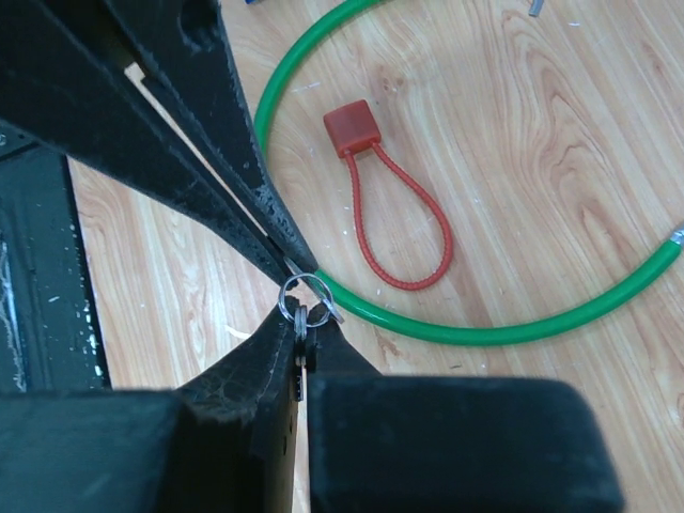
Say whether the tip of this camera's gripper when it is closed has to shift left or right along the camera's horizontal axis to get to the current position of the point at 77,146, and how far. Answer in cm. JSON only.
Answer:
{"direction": "left", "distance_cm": 3.3}

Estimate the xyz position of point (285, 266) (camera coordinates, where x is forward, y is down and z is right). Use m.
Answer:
(0.126, 0.003, -0.016)

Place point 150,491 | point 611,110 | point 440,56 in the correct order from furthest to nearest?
point 440,56 → point 611,110 → point 150,491

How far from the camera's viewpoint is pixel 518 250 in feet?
1.016

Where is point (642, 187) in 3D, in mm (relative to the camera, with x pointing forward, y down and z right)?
(306, -45, 196)

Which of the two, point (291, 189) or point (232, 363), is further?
point (291, 189)

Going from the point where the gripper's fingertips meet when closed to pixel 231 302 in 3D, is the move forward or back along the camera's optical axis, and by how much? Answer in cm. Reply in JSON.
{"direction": "forward", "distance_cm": 18.3}

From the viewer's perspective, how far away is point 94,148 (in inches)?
3.08

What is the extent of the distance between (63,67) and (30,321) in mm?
362

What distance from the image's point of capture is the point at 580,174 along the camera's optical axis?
1.028 feet

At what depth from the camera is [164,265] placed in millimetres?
346

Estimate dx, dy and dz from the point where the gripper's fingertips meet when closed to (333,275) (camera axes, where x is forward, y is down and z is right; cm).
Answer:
(17.6, -0.4, 0.6)

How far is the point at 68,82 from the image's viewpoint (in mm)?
69

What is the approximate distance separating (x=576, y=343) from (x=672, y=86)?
18.8 centimetres

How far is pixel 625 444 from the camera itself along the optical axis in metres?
0.278

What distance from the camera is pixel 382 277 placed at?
31.4 cm

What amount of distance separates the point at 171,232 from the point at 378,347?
18.1cm

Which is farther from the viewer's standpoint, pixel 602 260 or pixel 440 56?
pixel 440 56

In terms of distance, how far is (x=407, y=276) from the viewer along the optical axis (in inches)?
12.49

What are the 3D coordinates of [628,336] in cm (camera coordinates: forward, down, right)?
(29.0, 4.9, 17.7)

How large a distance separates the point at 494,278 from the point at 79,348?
31.0 cm

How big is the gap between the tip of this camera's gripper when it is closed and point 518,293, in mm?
201

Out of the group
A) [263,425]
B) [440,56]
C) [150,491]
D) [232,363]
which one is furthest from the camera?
[440,56]

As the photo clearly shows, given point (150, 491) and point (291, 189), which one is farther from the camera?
point (291, 189)

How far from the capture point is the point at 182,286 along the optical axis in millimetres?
341

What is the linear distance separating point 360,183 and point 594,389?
0.202 m

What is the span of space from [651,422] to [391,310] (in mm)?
167
